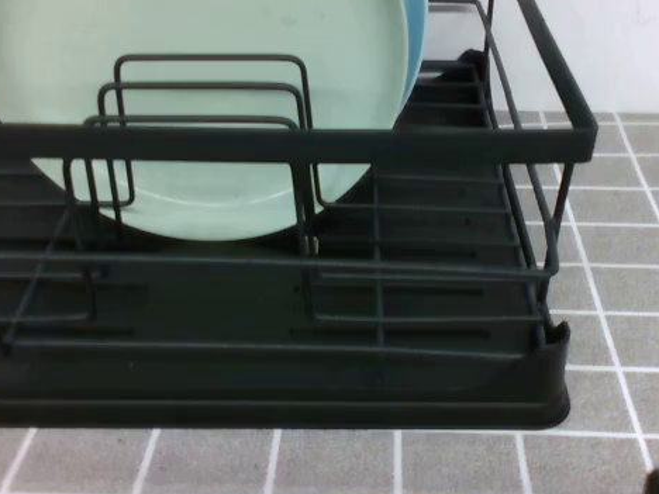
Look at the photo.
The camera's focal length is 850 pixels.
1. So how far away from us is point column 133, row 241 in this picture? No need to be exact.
Its depth is about 42cm.
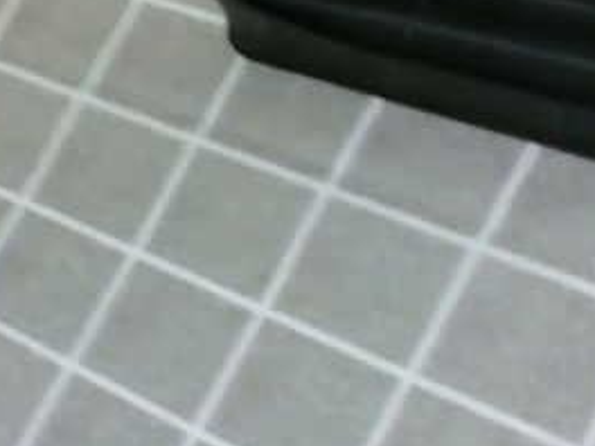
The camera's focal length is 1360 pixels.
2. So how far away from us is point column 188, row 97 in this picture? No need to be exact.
Its depth is about 42cm.
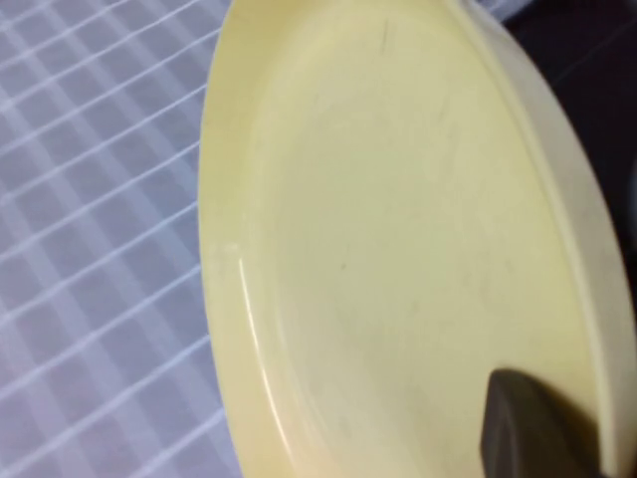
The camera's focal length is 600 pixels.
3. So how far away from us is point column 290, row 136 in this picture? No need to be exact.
Its depth is about 21cm.
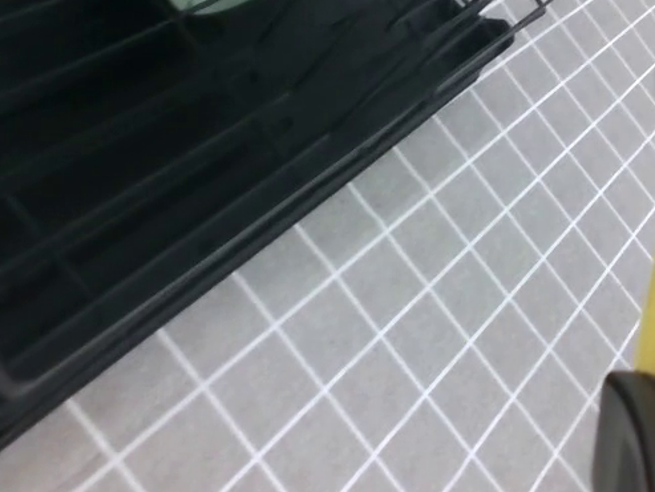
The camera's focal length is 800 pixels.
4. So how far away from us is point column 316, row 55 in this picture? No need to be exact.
Its depth is about 48cm.
